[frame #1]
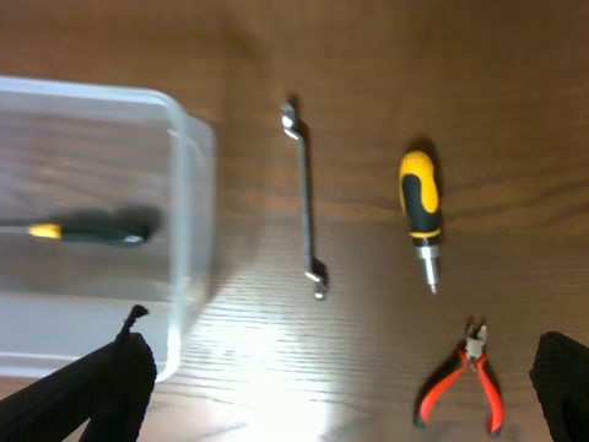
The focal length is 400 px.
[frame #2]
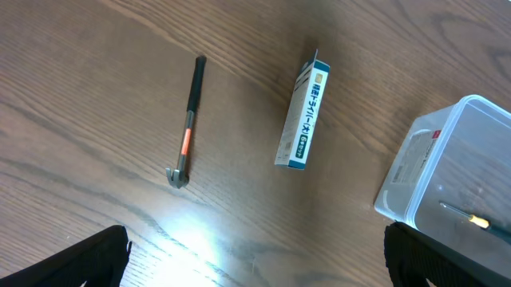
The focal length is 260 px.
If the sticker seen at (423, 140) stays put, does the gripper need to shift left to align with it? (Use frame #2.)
no

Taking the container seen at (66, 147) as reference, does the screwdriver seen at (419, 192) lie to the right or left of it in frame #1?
right

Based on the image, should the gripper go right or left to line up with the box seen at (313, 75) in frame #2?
right

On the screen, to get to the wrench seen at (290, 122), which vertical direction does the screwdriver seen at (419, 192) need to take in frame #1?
up

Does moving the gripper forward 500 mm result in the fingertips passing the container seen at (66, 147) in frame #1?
yes

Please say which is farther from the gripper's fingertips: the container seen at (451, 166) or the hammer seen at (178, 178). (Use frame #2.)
the container

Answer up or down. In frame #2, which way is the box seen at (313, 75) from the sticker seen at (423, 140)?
up

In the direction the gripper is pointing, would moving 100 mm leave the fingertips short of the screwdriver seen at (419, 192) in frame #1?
yes

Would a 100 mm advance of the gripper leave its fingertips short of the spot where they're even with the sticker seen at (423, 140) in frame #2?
yes

